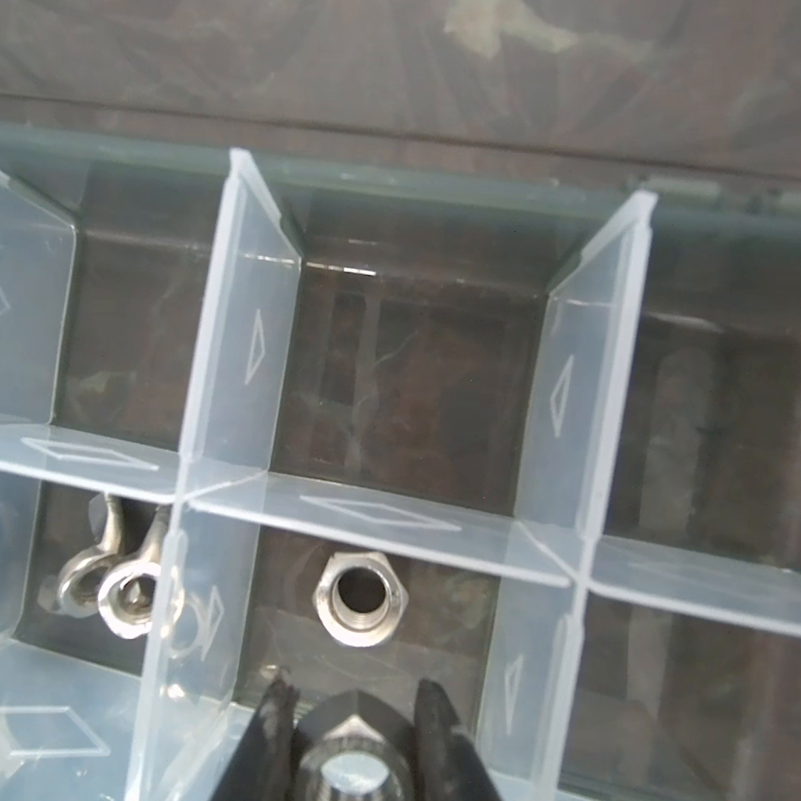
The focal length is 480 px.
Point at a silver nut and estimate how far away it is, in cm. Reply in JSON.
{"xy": [359, 593], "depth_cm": 13.7}
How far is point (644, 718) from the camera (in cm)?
13.3
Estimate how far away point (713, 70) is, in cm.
13.3
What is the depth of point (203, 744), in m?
0.12
